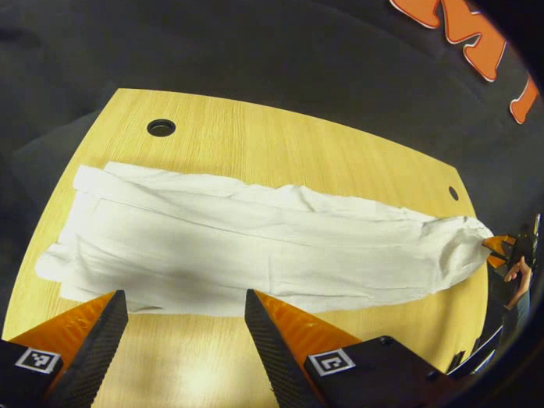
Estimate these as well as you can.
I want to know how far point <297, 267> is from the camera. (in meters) 0.341 meters
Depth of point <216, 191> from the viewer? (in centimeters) 36.4 centimeters
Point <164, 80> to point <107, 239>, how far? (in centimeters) 40.0 centimeters
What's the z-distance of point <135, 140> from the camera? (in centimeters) 38.6 centimeters
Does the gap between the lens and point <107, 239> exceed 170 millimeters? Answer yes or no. yes
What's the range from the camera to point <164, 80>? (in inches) 17.3 inches
